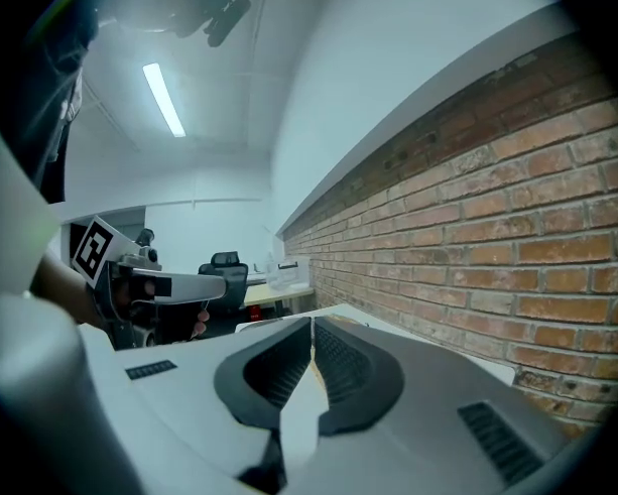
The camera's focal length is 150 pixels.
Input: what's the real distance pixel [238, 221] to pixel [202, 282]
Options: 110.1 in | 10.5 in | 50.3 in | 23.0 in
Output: 110.1 in
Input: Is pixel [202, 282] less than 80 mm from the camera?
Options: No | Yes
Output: No
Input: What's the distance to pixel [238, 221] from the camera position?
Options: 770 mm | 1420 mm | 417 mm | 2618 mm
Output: 2618 mm
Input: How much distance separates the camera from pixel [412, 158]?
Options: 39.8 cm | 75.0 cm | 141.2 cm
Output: 39.8 cm
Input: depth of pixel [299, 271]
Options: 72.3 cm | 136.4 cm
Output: 136.4 cm
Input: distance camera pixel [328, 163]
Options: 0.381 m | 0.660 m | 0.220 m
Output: 0.660 m
